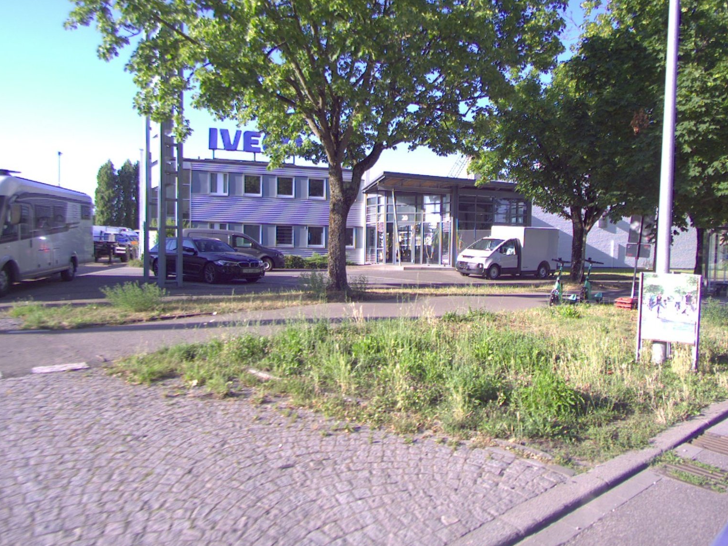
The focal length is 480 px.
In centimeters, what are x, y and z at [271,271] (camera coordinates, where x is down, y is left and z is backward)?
(-7, 395, -2060)

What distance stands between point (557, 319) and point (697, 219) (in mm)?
3940

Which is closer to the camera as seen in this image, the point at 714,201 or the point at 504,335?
the point at 504,335

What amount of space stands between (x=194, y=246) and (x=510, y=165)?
495 inches

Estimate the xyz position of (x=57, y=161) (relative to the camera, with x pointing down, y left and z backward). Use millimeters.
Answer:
(-11535, 32696, -51685)

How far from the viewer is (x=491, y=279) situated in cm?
1930

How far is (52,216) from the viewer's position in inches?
528

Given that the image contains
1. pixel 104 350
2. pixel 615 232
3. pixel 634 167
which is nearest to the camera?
pixel 104 350

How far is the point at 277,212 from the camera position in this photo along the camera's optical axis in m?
28.5

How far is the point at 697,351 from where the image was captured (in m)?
6.09

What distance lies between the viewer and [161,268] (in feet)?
49.5

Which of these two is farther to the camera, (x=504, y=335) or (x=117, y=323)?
(x=117, y=323)

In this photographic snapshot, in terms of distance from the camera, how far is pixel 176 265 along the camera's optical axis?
13.7 m

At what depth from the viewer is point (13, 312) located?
8.55 meters

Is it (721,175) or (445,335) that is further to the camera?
(721,175)

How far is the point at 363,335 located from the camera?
6.92m

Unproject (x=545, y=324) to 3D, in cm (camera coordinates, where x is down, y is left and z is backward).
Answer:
(92, -336, -875)

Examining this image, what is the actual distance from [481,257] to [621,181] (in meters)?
10.8

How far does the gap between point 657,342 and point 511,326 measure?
2.32 meters

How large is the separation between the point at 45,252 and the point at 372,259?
19074mm

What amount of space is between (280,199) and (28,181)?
55.9 ft

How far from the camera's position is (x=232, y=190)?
27.8 m

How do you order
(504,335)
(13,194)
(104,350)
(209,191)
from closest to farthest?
(104,350), (504,335), (13,194), (209,191)
